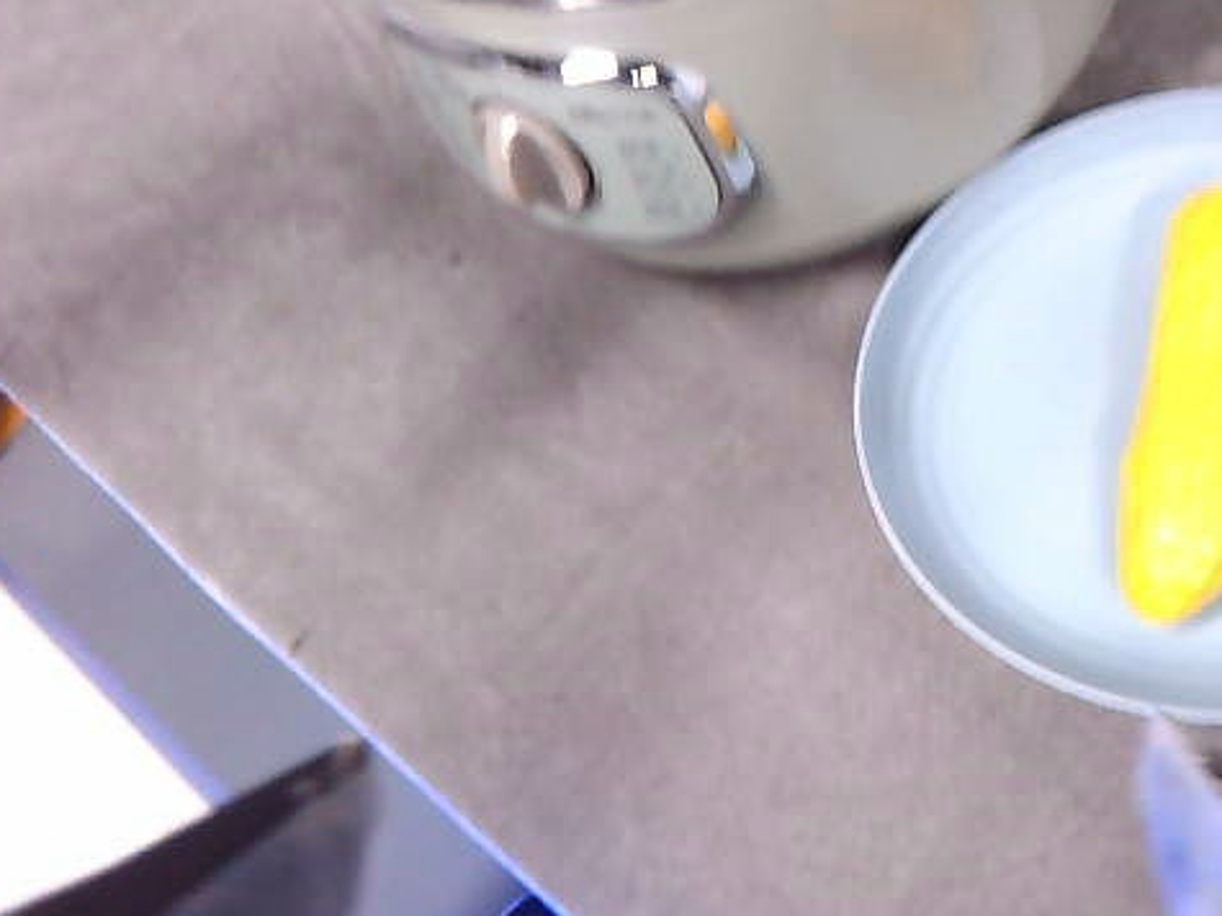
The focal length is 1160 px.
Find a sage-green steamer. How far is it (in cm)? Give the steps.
Pixel: (955, 86)
Edge pixels: (420, 101), (1053, 101)
Apparent span = 1053 − 420 = 633 px
Physical span ≈ 19.7 cm
Depth = focal length × physical span / apparent span = 1160 × 19.7 / 633 = 36.1 cm
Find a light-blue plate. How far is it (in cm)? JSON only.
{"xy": [1007, 423], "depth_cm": 36.0}
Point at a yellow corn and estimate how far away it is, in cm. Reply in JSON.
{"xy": [1210, 394], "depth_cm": 31.4}
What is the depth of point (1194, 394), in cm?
31.6
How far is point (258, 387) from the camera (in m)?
0.451
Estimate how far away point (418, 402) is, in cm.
42.9
